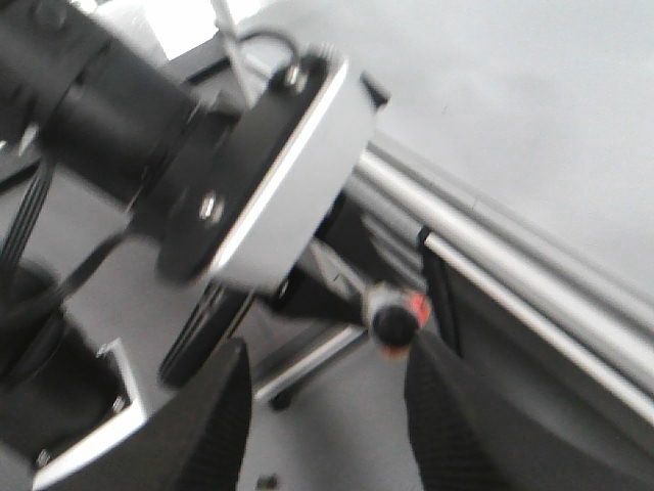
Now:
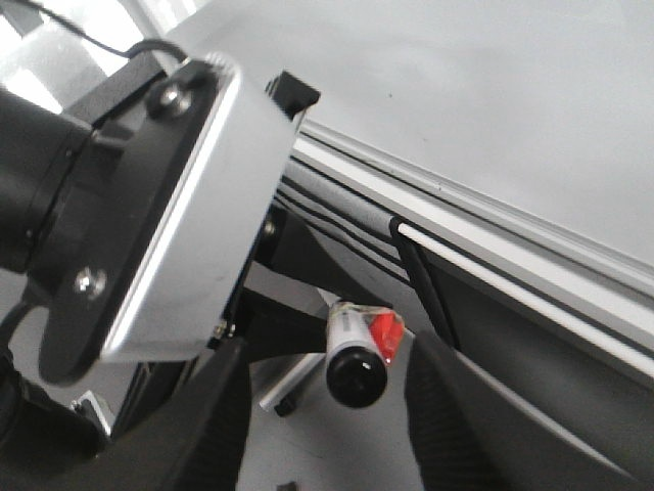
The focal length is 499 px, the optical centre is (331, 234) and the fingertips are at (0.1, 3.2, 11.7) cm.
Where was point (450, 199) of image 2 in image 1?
[480, 219]
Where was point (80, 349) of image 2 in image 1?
[197, 258]
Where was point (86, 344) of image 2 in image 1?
[202, 256]
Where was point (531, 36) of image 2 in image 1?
[585, 77]
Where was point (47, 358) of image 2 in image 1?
[167, 262]
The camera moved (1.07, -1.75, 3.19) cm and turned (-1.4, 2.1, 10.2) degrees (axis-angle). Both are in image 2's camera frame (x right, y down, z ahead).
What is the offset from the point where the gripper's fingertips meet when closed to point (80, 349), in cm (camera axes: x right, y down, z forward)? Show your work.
Same point in image 1: (197, 258)
Lens distortion: small
Corrected for the turn = (197, 258) rotated by (1.4, -2.1, -10.2) degrees = (183, 271)
Disparity in x = 183 - 80 = 103 px
Pixels from centre = 183 - 331 = -148 px
Depth = (focal length * move right - pixels from centre * move ahead) / disparity = (499 * 1.07 - (-148) * 3.19) / 103 = (533.93 - (-472.12)) / 103 = 1006.05 / 103 = 9.8 cm
Right of the camera = (x - centre x) * depth / focal length = (80 - 331) * 9.8 / 499 = -4.9 cm
Down from the camera = (y - centre y) * depth / focal length = (349 - 234) * 9.8 / 499 = 2.3 cm
From the fingertips = (right, down, depth) - fingertips = (-4.9, 2.3, 9.8) - (0.1, 3.2, 11.7) = (-5.0, -0.9, -1.9) cm
Would the fingertips close on that exact spot? maybe
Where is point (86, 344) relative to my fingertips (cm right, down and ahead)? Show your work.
Same point in image 1: (202, 256)
Lens distortion: small
Corrected for the turn = (202, 256) rotated by (1.4, -2.1, -10.2) degrees = (188, 268)
Disparity in x = 188 - 86 = 102 px
Pixels from centre = 188 - 331 = -143 px
Depth = (focal length * move right - pixels from centre * move ahead) / disparity = (499 * 1.07 - (-143) * 3.19) / 102 = (533.93 - (-456.17)) / 102 = 990.1 / 102 = 9.7 cm
Right of the camera = (x - centre x) * depth / focal length = (86 - 331) * 9.7 / 499 = -4.8 cm
Down from the camera = (y - centre y) * depth / focal length = (344 - 234) * 9.7 / 499 = 2.1 cm
From the fingertips = (right, down, depth) - fingertips = (-4.8, 2.1, 9.7) - (0.1, 3.2, 11.7) = (-4.9, -1.1, -2.0) cm
Would the fingertips close on that exact spot? no
